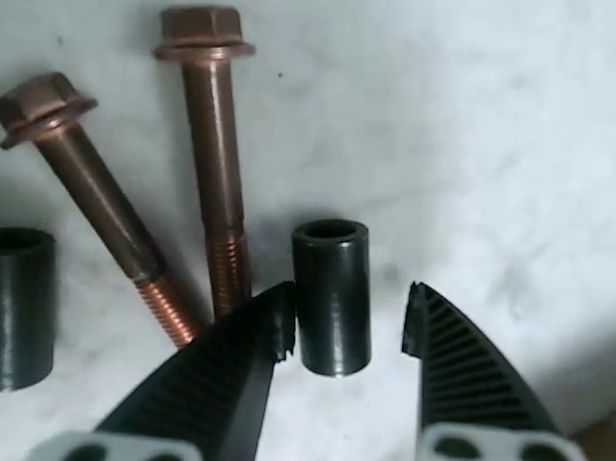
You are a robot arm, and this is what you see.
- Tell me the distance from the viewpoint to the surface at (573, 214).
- about 11.9cm
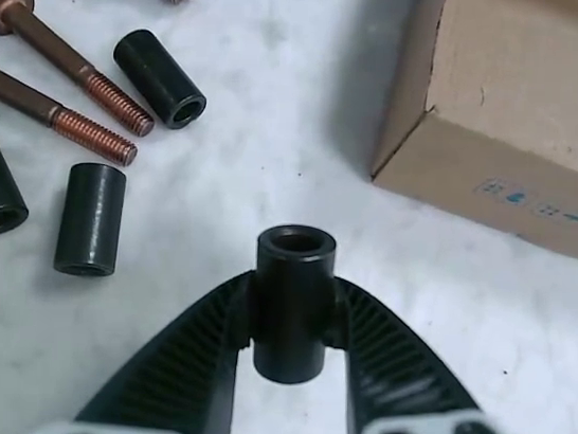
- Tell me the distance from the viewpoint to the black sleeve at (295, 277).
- about 11.2cm
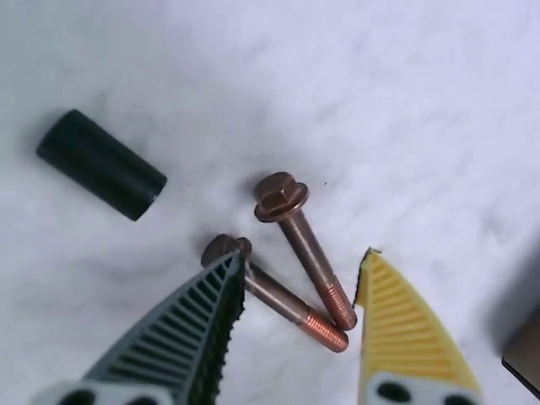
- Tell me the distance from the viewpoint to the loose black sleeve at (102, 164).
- about 10.7cm
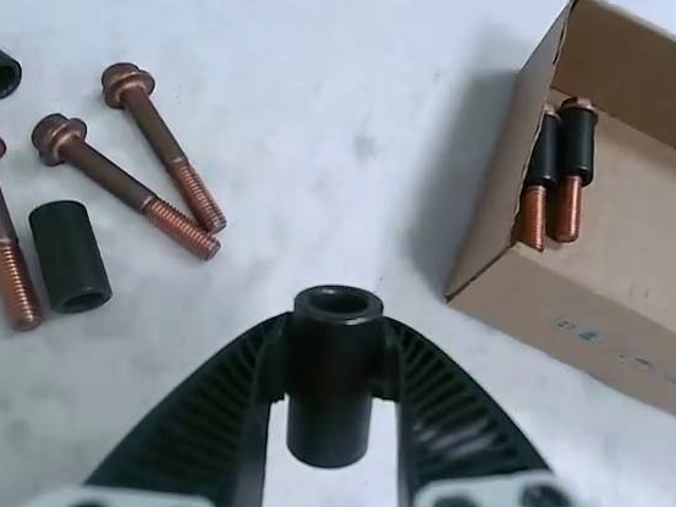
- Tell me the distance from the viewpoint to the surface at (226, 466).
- about 8.6cm
